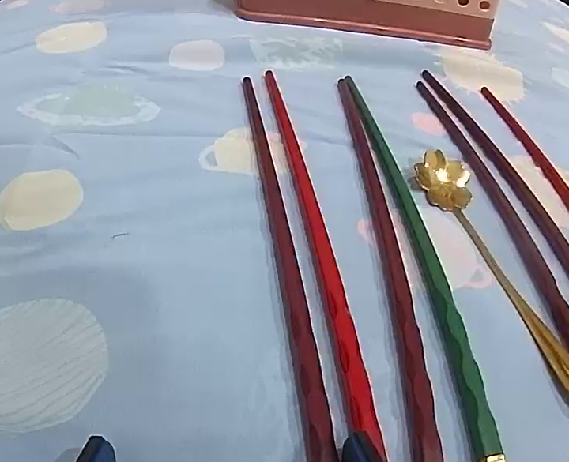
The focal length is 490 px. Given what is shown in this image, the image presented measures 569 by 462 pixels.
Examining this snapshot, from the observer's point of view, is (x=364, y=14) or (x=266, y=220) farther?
(x=364, y=14)

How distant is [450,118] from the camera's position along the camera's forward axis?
0.235 metres

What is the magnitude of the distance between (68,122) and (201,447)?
15.9cm

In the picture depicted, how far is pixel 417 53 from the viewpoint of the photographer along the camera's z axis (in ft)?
0.949

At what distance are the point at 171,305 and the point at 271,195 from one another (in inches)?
2.33

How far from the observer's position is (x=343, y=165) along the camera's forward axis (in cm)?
20.1

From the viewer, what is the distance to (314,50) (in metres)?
0.272

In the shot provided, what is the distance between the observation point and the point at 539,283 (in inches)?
6.71

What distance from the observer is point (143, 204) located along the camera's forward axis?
0.172m

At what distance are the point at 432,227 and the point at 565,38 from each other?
14.67 inches

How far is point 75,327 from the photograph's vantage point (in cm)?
13.4

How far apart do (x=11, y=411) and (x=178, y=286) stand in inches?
2.54

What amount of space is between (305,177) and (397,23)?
0.179 metres

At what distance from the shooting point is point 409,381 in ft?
0.441

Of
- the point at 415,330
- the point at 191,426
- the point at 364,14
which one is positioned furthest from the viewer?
the point at 364,14

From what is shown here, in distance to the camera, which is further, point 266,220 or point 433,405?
point 266,220

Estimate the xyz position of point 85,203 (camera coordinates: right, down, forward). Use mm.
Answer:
(-73, -12, 170)

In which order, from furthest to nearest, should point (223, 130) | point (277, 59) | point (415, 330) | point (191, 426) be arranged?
point (277, 59) > point (223, 130) > point (415, 330) > point (191, 426)

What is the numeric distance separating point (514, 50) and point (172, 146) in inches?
11.04

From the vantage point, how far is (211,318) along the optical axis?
143mm

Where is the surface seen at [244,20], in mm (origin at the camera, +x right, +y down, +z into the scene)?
(-22, -137, 295)

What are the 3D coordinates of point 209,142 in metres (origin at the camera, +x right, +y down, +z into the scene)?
(-0.031, -0.038, 0.201)

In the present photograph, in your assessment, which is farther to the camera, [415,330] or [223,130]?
[223,130]
